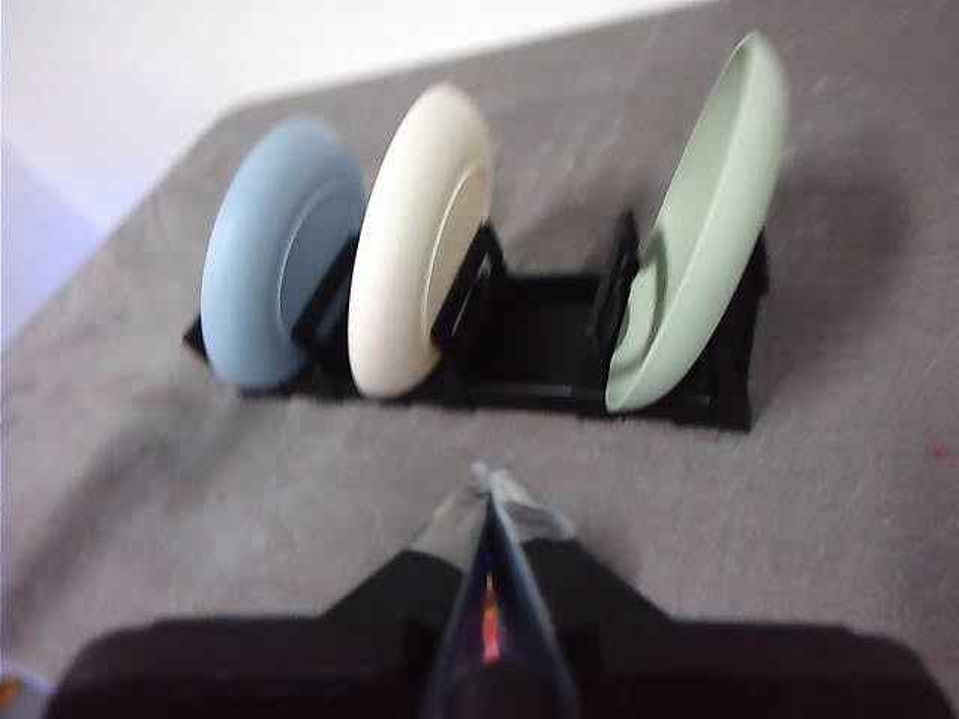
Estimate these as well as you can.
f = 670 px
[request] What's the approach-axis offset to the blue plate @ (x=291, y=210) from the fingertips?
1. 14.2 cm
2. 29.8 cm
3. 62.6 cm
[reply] 2.
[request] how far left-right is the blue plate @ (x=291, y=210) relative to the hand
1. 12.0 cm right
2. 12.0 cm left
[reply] 2.
